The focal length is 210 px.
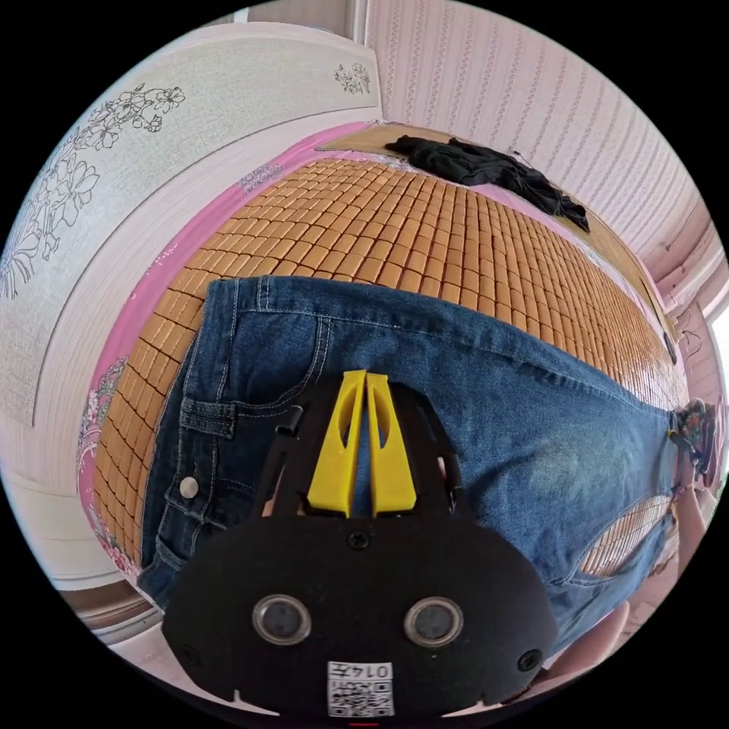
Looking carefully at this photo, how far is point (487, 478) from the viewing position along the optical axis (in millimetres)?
135

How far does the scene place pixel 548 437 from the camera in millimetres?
145

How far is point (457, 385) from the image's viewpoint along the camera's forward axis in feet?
0.511

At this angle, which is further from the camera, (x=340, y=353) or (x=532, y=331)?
(x=532, y=331)

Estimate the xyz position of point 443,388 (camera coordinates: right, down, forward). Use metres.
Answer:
(0.058, 0.012, 0.154)

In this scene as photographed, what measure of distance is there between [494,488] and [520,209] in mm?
559

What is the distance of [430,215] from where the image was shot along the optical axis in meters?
0.267

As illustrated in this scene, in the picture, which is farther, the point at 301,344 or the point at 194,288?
the point at 194,288

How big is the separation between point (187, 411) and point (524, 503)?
278 mm

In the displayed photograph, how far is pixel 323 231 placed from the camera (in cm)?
23.4

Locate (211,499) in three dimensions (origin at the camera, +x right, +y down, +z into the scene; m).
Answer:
(-0.110, 0.090, 0.112)

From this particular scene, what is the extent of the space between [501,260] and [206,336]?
360 mm

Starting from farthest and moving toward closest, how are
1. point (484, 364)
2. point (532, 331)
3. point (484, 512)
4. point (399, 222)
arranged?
point (399, 222), point (532, 331), point (484, 364), point (484, 512)

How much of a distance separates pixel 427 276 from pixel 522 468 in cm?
20.7

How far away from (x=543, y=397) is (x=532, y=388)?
0.016 m

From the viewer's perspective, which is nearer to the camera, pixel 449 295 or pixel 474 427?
pixel 474 427

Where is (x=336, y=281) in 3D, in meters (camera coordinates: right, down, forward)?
(-0.025, -0.074, 0.164)

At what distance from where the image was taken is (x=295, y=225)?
23.5 cm

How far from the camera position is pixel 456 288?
8.32 inches

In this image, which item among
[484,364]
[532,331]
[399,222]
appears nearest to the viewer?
[484,364]

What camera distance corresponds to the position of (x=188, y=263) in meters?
0.211

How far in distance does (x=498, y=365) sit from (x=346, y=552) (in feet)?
0.574

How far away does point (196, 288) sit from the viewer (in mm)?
194
